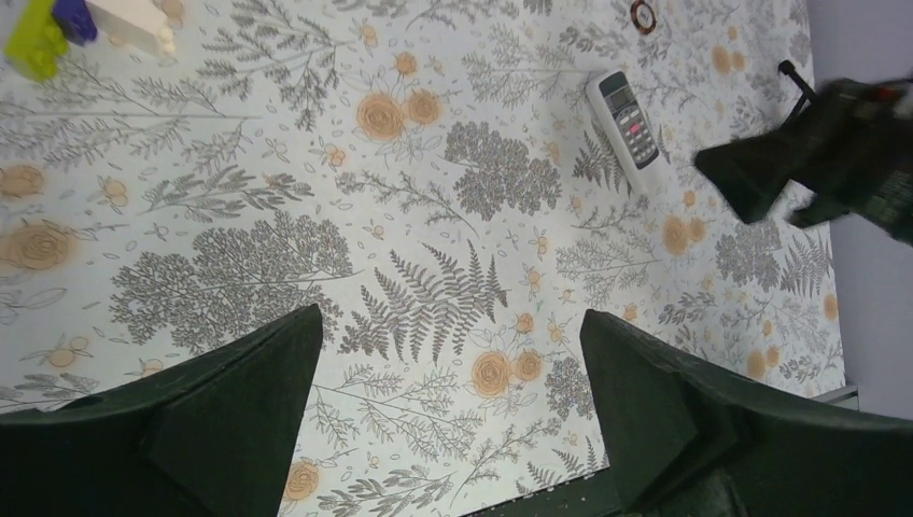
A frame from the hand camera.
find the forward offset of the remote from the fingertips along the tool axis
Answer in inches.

14 inches.

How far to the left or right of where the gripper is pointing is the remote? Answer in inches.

Right by 7 inches.

